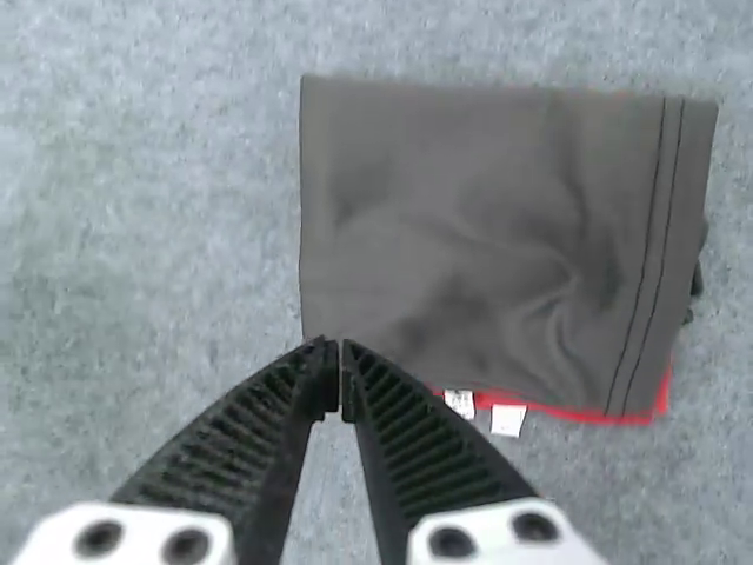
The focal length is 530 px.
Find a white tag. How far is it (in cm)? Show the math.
Location: (508, 417)
Edges: (492, 418), (523, 421)
Size in the image = sqrt((523 - 492)**2 + (421 - 418)**2) = 31 px
True size ~ 1.4 cm
Distance = focal length * true size / size in the image = 530 * 1.4 / 31 = 23.9 cm
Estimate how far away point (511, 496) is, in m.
0.083
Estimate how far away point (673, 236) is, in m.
0.210
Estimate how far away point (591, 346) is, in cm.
22.8
